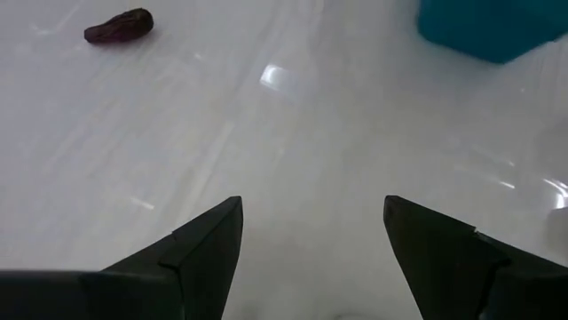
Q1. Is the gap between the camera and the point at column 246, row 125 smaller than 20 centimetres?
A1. no

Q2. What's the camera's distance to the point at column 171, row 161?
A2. 23.4 centimetres

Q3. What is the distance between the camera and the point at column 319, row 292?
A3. 22.3 centimetres

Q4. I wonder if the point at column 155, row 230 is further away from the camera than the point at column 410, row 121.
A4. no

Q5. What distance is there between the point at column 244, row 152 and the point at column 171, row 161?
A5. 5.9 centimetres

